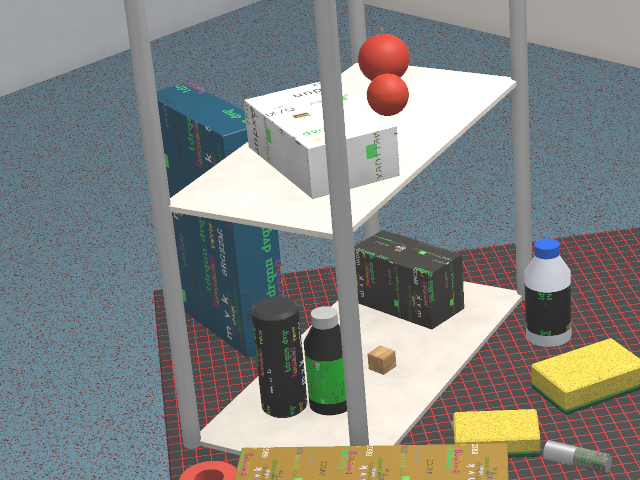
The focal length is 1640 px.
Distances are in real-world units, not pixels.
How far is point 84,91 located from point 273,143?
3.665 metres

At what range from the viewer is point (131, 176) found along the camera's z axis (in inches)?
184.18

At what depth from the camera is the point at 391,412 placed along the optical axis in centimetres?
186.2

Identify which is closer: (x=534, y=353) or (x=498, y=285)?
(x=534, y=353)

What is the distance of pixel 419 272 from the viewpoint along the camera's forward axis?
2.001 meters

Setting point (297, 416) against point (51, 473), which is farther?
point (51, 473)

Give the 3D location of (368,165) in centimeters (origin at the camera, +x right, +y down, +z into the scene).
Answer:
(5.1, -7.8, 171.4)

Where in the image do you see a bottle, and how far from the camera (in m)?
(547, 296), 1.949 m

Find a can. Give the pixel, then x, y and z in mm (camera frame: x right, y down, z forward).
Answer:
(279, 356), at (-45, 130, 1829)

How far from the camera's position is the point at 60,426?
3498 mm

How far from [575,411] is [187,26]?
4.182 meters

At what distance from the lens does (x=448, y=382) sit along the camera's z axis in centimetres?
191.5

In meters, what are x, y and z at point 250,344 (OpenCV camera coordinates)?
(-0.085, 0.128, 2.004)

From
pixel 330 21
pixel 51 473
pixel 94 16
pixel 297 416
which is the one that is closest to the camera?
pixel 330 21

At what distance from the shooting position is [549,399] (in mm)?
1864

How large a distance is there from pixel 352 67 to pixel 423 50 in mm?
3431

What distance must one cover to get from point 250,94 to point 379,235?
3144 mm

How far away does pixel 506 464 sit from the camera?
1.657 m

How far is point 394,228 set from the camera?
166.94 inches
